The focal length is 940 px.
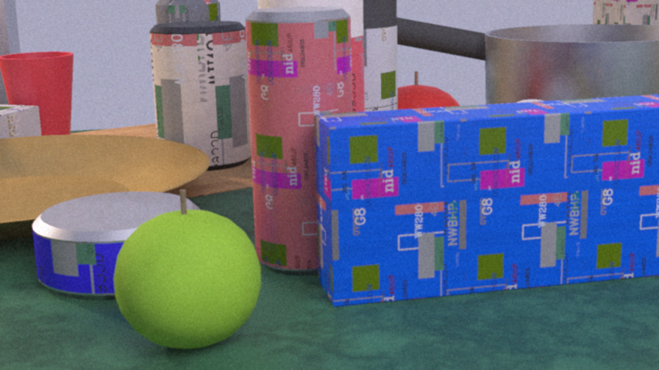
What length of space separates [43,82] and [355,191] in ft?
1.58

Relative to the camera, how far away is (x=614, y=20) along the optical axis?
6.957 feet

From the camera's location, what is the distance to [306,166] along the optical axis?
467 millimetres

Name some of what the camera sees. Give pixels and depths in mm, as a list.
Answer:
- cup (41,86): 824 mm
- can (203,88): 705 mm

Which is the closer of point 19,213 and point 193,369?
point 193,369

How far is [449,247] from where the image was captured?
0.44m

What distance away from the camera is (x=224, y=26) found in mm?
707

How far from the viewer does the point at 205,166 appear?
62.7cm

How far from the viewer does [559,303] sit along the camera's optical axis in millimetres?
438

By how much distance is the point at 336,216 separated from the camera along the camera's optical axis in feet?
1.41

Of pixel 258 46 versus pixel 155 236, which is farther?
pixel 258 46

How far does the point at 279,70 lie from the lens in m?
0.46

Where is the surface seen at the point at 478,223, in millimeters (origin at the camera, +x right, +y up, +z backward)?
(70, -18, -444)

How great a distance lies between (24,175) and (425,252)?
38.0 cm

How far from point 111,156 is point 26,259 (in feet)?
0.68

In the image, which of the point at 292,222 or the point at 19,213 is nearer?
the point at 292,222

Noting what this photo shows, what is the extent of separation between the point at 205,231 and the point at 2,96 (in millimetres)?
2490

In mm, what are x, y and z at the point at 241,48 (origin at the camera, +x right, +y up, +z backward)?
(-67, 104, -721)
